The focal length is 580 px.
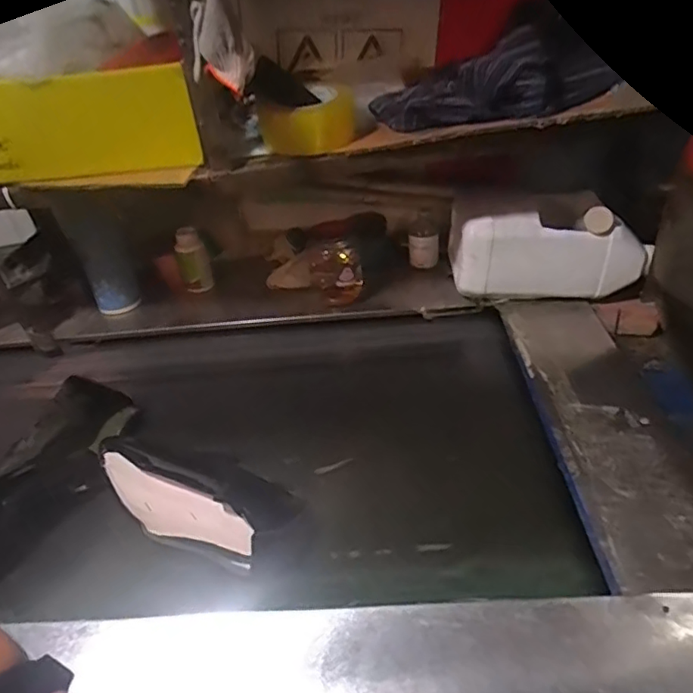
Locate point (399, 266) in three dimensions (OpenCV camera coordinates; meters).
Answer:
(0.100, -0.149, 1.085)

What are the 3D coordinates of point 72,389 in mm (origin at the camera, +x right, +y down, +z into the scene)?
(-355, 55, 750)

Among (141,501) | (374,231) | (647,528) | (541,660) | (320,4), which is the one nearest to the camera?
(541,660)

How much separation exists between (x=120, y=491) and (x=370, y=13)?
2.439 feet

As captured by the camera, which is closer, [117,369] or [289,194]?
[117,369]

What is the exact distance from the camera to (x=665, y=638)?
461 millimetres

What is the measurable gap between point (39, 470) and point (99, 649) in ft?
0.842

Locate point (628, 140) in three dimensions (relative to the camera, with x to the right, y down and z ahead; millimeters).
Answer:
(438, -321, 901)

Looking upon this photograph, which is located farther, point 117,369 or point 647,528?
point 117,369

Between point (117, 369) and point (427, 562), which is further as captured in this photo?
point (117, 369)

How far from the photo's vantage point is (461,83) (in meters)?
0.745

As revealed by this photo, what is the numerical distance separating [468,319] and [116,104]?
0.565 meters

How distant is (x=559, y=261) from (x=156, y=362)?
0.624 meters

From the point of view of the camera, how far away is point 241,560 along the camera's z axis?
1.866 feet

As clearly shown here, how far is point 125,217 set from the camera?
0.842 meters

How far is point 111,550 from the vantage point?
0.641 meters

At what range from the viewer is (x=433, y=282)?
3.239ft

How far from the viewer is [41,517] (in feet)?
2.149

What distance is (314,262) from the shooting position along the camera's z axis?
3.061ft

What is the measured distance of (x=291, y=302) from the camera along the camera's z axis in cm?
96.8

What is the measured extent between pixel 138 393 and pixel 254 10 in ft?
1.948

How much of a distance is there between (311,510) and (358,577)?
3.53 inches

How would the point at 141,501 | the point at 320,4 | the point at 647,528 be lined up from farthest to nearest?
the point at 320,4 > the point at 141,501 > the point at 647,528
